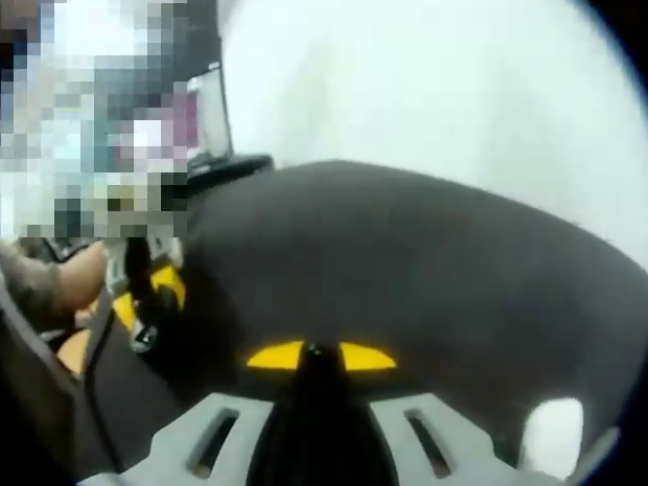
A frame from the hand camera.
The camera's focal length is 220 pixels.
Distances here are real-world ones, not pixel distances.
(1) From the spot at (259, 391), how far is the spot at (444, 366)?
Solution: about 100 mm
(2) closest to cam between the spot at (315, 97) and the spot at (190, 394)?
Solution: the spot at (190, 394)
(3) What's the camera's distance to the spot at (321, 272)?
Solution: about 196 mm
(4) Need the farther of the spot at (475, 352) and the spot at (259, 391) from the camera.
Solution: the spot at (475, 352)
